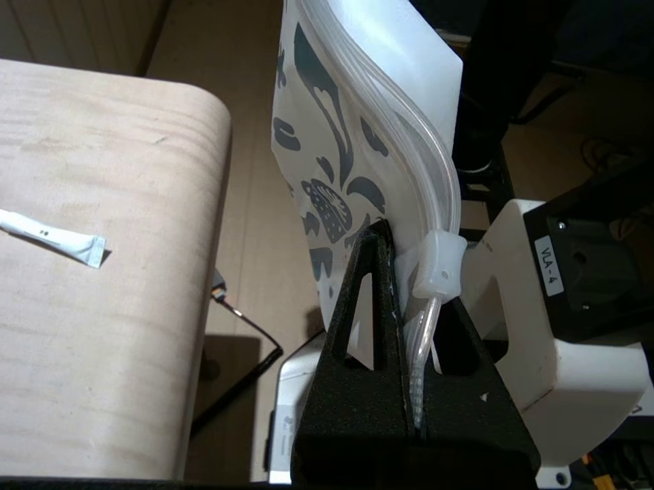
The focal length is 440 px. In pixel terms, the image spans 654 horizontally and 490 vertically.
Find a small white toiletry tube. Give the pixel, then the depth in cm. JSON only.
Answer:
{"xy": [45, 237], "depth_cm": 27.5}

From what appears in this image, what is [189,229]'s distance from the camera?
1.040ft

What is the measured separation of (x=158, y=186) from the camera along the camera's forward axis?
0.324m

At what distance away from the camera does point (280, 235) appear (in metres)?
1.199

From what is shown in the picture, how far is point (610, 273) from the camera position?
0.831 ft

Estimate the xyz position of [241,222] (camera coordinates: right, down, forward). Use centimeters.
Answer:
(-22.5, -5.8, 120.8)

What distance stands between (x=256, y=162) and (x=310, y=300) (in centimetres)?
46.9

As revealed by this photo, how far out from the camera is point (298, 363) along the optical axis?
0.759 m

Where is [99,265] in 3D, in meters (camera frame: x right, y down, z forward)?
(-0.139, 0.013, 0.282)

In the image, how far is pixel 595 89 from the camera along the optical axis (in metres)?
1.512

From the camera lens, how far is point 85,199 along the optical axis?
0.308 meters

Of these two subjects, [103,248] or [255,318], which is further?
[255,318]

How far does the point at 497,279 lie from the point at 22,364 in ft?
0.992

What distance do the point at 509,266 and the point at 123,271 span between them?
0.836 ft

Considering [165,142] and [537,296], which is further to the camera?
[165,142]

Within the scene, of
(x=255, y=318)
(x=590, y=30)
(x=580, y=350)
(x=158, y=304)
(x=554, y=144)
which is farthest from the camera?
(x=554, y=144)

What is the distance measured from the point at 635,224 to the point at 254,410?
1.367 metres

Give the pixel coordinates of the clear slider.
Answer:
[440, 266]

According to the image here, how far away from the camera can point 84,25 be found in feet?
3.241
